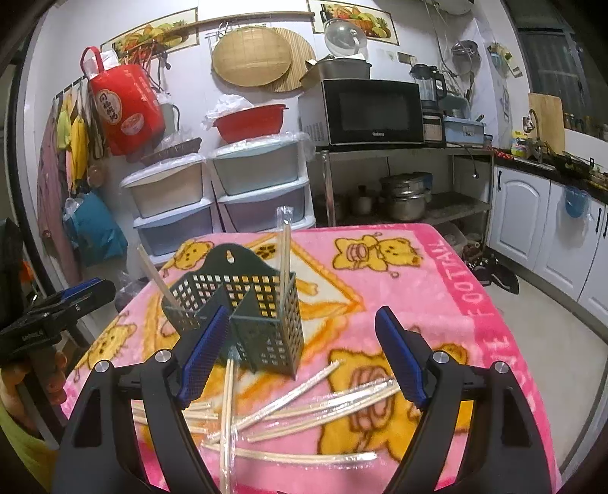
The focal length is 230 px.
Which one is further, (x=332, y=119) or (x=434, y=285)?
(x=332, y=119)

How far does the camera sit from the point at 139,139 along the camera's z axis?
2.312 ft

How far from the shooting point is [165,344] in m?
0.344

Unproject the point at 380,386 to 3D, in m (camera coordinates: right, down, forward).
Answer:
(0.095, 0.166, 0.237)

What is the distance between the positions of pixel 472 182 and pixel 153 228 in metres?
1.857

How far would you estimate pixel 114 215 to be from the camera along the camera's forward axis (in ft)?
2.974

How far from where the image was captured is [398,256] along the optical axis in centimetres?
50.1

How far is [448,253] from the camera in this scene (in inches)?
18.72

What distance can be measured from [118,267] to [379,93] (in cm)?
149.3

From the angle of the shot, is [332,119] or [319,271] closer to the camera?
[319,271]

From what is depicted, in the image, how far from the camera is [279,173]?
786mm

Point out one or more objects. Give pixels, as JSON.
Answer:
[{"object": "dark green perforated utensil holder", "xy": [243, 315]}]

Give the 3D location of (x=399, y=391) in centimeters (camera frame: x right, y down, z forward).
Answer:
(11.8, 17.1, 22.6)

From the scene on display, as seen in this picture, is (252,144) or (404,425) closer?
(404,425)

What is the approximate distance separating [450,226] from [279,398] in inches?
52.32

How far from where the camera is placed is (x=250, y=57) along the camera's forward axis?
799 millimetres

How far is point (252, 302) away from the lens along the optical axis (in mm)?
295

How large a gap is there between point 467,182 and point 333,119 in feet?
3.935
